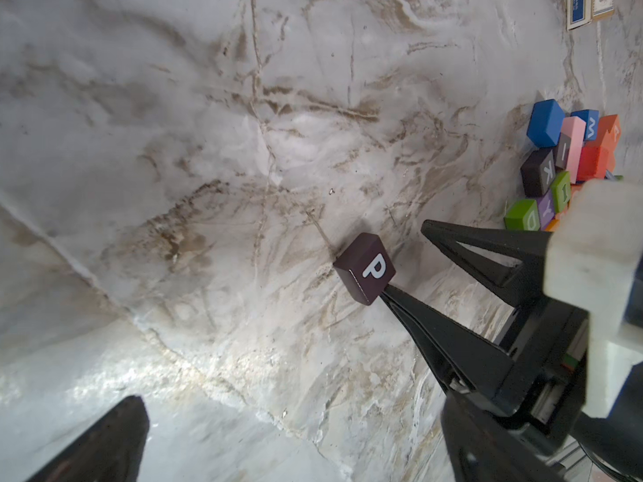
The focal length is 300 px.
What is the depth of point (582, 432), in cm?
13.5
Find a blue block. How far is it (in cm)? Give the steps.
Position in the image: (547, 113)
Edges: (530, 119), (561, 127)
Span in the image = sqrt((561 - 530)^2 + (127 - 119)^2) = 32 px
Real span: about 2.9 cm
Distance from the camera = focal length * real span / span in the image = 300 * 2.9 / 32 = 27.2 cm
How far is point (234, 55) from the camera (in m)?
0.134
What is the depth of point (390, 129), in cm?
18.9
